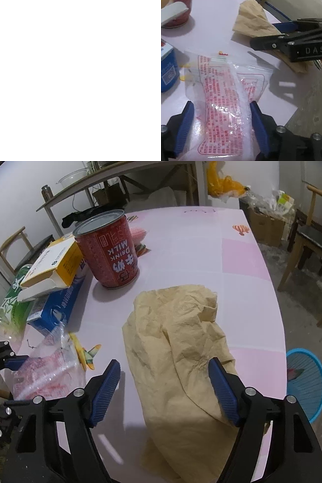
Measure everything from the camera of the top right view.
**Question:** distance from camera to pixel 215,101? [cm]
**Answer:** 11.1 centimetres

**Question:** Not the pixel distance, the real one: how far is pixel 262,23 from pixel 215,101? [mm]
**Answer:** 115 millimetres

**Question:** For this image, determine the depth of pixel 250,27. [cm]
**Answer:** 15.9 centimetres

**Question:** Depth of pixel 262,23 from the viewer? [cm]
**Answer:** 15.5 centimetres

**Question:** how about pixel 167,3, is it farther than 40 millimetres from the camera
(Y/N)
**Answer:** Y

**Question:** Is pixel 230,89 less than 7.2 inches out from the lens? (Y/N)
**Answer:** Y

